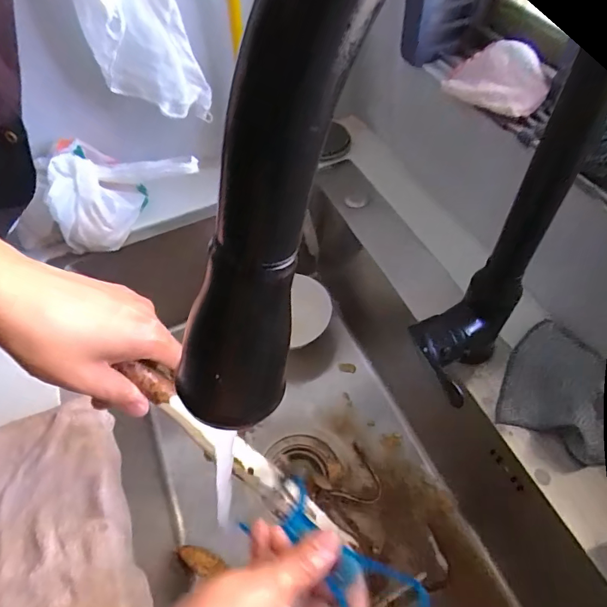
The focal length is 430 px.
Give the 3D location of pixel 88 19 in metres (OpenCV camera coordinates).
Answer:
(-0.199, -0.264, 0.397)

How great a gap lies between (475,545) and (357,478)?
5.84 inches

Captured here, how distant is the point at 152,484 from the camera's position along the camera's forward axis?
578mm

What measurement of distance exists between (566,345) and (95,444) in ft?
1.484

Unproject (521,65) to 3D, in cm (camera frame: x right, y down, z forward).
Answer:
(17.8, -19.4, 34.9)

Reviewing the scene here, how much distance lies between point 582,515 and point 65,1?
2.115 feet

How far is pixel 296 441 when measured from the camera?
0.597 meters

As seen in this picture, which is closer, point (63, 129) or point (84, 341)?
point (84, 341)

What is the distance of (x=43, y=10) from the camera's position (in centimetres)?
41.8

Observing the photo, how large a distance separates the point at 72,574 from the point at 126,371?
0.186 meters

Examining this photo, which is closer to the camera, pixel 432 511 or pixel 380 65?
pixel 380 65

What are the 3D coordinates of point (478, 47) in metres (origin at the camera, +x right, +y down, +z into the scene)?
(0.152, -0.223, 0.371)

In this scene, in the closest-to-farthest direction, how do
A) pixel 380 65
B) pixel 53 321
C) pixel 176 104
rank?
pixel 53 321 → pixel 380 65 → pixel 176 104

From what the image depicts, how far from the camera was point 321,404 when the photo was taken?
2.076 feet

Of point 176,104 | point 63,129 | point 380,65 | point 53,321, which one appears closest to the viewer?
point 53,321

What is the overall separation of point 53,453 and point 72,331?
0.714 feet

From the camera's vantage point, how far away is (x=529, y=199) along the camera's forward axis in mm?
264

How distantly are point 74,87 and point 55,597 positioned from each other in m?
0.512

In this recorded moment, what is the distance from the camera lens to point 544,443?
367mm

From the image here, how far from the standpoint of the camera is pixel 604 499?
351mm

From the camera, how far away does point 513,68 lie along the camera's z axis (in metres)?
0.351

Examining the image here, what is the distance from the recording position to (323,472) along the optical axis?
0.562 metres

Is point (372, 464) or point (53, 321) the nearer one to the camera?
point (53, 321)
